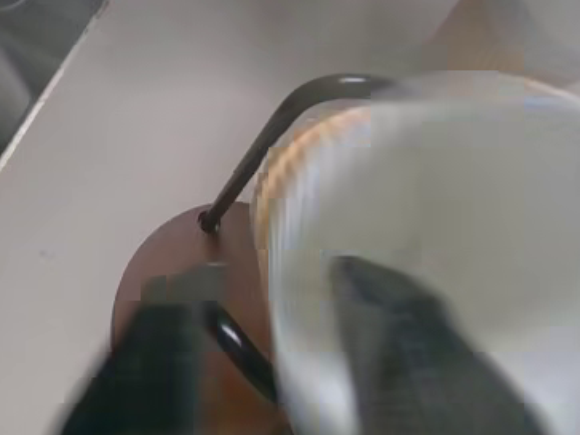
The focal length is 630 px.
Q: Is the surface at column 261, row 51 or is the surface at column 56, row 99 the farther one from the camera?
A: The surface at column 261, row 51
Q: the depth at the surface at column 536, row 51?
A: 28.2 centimetres
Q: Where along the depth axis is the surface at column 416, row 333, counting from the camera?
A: 7.7 centimetres
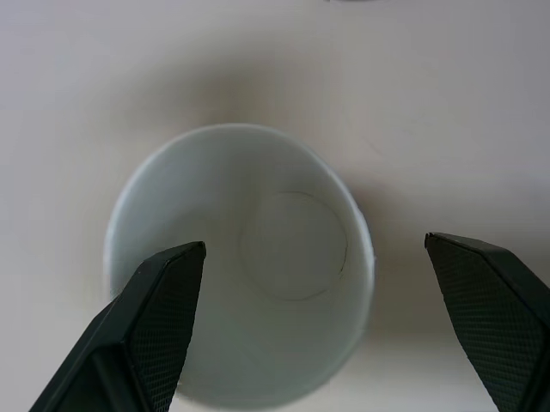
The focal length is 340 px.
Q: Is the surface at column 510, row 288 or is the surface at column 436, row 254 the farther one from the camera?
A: The surface at column 436, row 254
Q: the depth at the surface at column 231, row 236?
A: 14.1 centimetres
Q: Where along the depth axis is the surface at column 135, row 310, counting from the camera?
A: 6.3 centimetres
